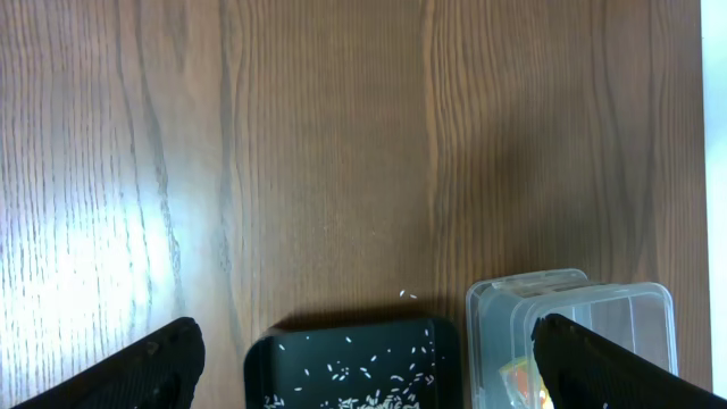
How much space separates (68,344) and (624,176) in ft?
1.892

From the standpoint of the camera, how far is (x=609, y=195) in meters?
0.414

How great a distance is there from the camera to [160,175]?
0.321m

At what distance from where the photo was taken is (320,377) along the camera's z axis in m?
0.345

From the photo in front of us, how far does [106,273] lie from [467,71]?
0.387 metres

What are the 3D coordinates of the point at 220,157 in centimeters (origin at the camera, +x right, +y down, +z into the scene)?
(-13.0, -4.3, 33.1)

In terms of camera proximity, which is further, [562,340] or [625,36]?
[625,36]

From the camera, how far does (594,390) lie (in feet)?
0.242

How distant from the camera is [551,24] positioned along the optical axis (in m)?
0.399

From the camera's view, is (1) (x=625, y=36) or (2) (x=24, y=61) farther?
(1) (x=625, y=36)

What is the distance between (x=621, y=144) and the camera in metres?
0.418

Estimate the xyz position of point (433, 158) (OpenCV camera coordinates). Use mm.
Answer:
(68, -47, 373)

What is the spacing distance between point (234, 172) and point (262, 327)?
0.145 metres

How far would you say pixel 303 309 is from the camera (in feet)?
1.135

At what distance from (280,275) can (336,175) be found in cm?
10.7

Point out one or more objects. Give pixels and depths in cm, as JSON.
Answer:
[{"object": "black tray", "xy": [353, 364], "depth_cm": 35.1}]

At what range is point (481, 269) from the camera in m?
0.382
